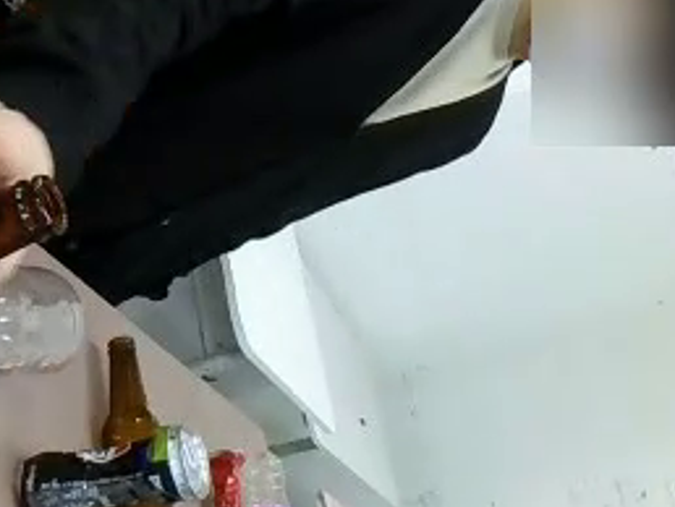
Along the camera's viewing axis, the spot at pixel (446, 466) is 3.6 m out.
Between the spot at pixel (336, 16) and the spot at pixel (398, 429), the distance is 3.0 m.
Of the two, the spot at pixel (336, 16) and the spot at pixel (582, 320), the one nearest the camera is the spot at pixel (336, 16).
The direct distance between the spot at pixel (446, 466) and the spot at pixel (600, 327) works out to 0.8 m.
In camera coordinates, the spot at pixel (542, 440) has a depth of 3.5 m.
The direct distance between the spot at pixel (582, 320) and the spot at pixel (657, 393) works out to 0.4 m.
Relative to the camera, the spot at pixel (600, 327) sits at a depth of 3.6 m.
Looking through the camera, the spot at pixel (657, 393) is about 3.5 m away.
